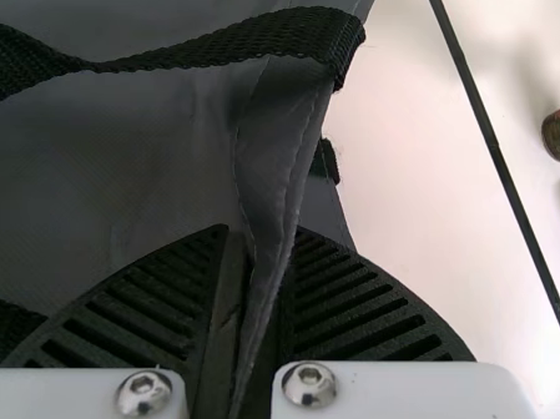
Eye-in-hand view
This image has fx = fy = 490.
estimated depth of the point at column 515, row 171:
20.8 in.
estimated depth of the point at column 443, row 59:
20.3 in.
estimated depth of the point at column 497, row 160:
20.5 in.
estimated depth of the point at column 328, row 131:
17.1 in.
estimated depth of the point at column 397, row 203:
17.7 in.
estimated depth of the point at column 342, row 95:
17.7 in.
